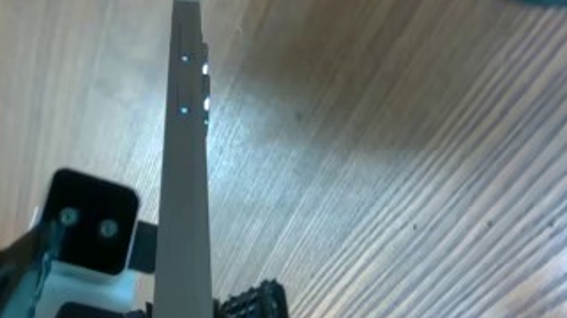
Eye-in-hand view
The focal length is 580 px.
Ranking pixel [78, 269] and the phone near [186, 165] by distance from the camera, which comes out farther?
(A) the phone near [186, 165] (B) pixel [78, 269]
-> (B)
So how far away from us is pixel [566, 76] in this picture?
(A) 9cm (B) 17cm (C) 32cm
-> (C)
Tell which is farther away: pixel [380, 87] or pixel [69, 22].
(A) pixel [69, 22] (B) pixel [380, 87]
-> (A)
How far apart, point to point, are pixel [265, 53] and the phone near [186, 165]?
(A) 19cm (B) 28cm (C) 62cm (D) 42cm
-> (B)
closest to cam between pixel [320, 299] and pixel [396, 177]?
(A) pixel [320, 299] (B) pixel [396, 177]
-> (B)
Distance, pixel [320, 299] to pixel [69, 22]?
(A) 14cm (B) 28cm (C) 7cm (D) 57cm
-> (B)
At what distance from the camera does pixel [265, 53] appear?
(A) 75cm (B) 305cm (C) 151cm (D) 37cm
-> (D)
